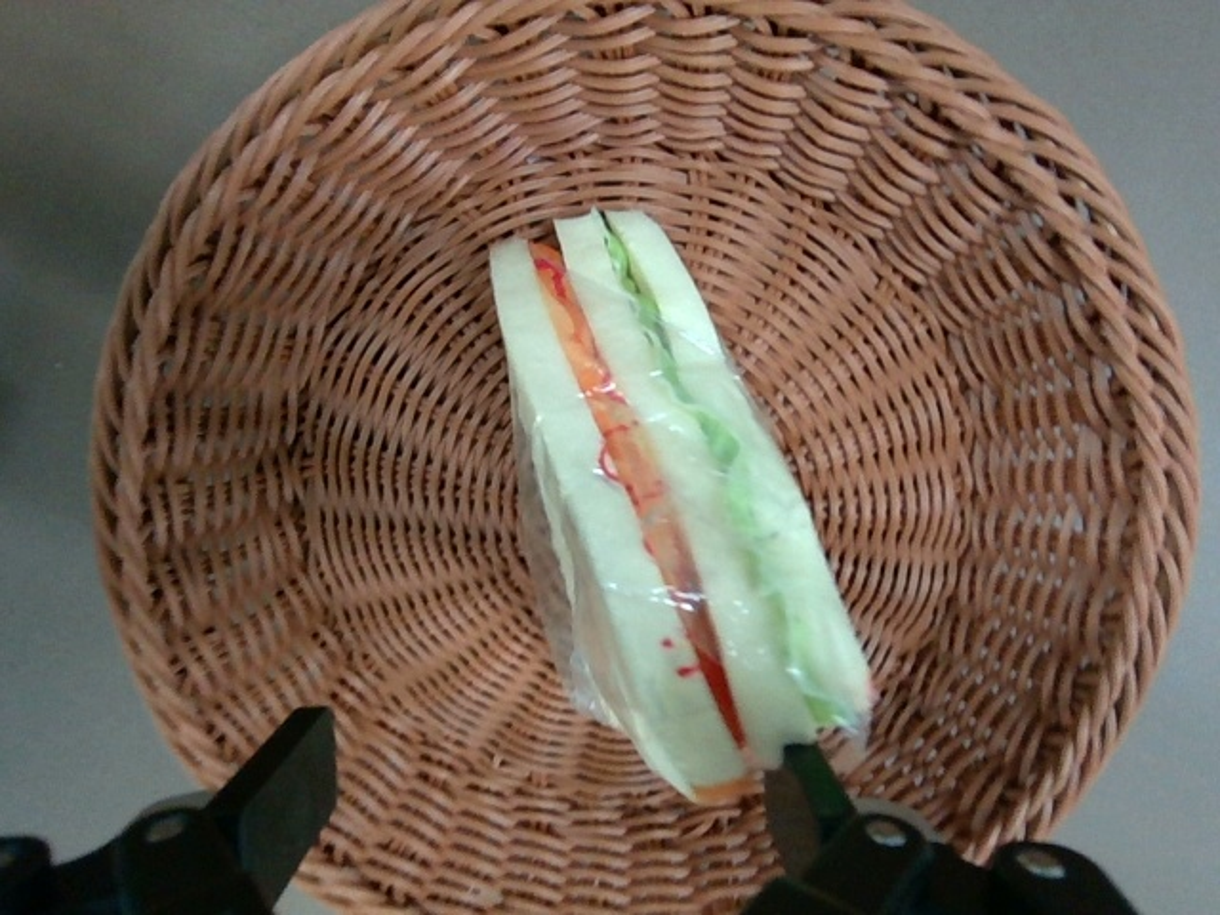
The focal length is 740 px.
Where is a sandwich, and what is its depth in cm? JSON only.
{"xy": [713, 639], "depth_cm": 14.0}
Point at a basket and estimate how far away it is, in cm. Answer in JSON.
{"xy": [912, 252], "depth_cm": 21.1}
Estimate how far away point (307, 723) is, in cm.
14.2
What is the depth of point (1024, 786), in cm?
21.0
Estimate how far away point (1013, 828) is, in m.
0.207
